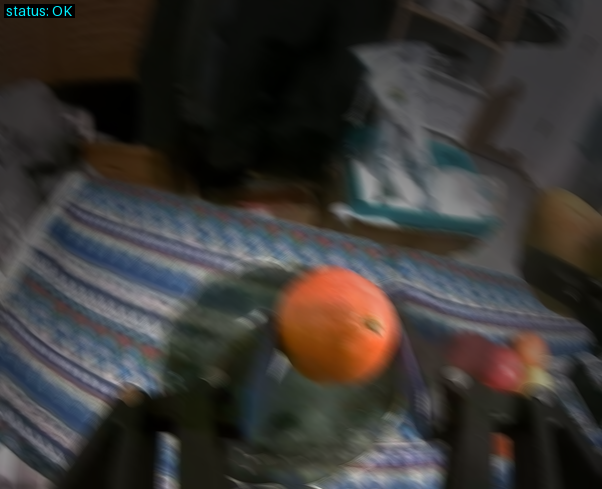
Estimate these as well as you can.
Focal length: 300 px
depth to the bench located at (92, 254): 13.5 in
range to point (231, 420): 2.6 in
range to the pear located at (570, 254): 4.0 in
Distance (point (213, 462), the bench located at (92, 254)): 15.8 in
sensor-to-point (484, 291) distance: 15.8 in
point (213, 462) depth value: 2.0 in
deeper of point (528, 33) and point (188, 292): point (528, 33)
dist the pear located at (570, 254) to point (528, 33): 34.0 in
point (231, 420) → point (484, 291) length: 17.9 in
